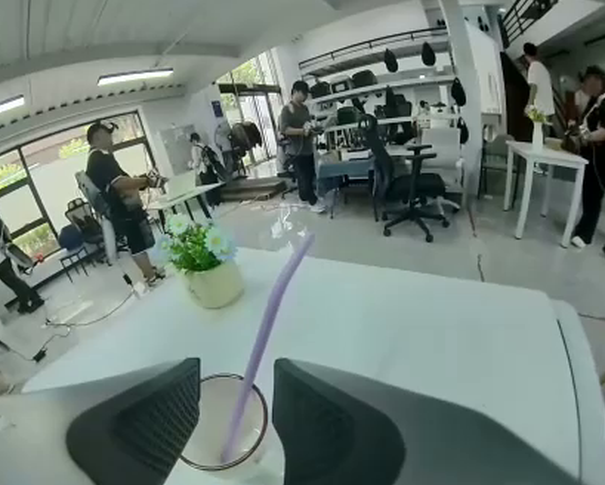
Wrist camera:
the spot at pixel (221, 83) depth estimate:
479 cm
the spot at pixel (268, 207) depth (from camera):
347 cm
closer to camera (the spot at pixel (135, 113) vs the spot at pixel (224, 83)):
the spot at pixel (135, 113)
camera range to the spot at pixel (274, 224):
284 cm
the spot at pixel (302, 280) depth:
44 cm
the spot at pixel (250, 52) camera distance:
329 cm
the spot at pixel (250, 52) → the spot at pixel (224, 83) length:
200 cm
